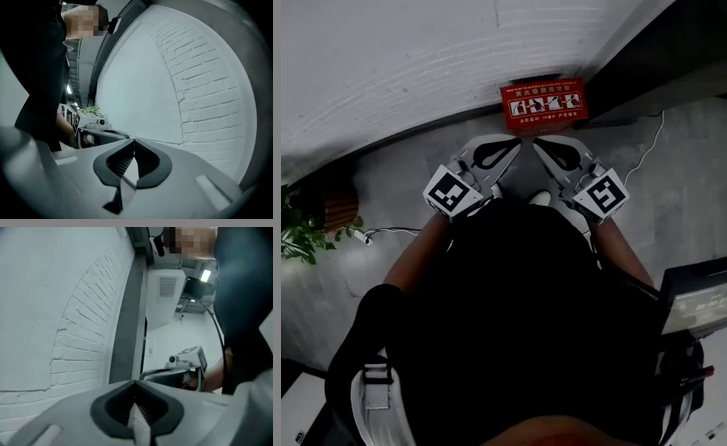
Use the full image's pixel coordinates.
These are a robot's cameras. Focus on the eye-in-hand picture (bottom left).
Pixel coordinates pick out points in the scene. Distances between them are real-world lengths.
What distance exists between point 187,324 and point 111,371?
424.0 centimetres

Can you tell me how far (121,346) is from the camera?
25.73 inches

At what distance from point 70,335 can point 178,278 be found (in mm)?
2208

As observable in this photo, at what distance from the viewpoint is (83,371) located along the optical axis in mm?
370

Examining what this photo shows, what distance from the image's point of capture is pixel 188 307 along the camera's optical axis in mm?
3577

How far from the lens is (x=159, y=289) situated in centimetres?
194.2

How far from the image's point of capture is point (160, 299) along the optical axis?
7.541 ft

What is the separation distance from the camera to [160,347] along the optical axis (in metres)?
3.407

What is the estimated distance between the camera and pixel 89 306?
42.5 centimetres

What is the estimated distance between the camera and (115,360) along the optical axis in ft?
2.039

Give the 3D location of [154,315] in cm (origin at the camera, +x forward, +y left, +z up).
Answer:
(325.2, -78.8, 88.9)

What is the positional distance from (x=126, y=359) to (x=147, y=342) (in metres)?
3.014

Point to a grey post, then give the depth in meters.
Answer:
[127, 316], 0.743 meters

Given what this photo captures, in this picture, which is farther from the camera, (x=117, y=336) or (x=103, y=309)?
(x=117, y=336)

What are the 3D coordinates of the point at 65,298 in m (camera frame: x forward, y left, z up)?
(0.262, 0.328, 0.190)

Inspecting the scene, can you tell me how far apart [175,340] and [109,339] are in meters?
3.473

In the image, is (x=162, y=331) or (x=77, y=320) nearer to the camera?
(x=77, y=320)
